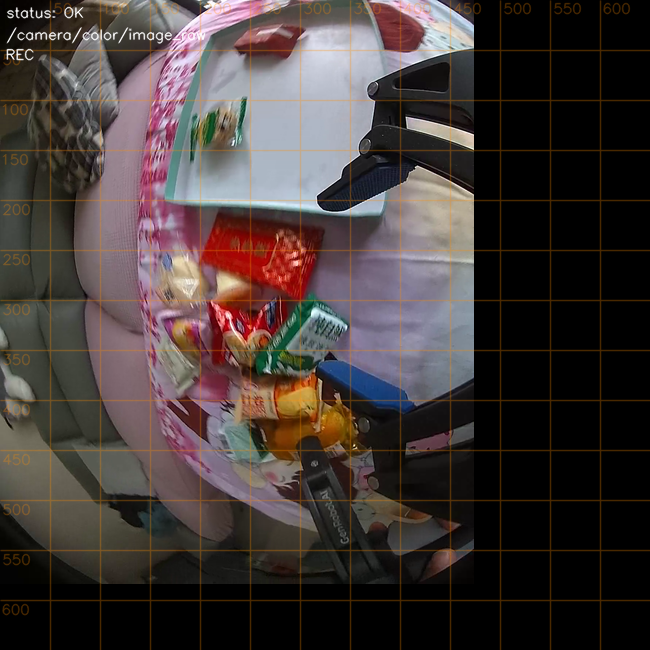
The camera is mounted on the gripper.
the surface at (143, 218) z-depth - 0.32 m.
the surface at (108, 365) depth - 0.55 m.
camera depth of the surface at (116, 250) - 0.38 m.
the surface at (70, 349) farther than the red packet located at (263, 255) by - 0.46 m.
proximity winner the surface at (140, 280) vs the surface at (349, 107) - The surface at (349, 107).
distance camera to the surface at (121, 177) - 0.34 m.
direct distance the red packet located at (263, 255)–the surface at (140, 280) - 0.25 m.
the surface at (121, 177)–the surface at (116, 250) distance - 0.15 m.
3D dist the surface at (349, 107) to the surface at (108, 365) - 0.79 m.
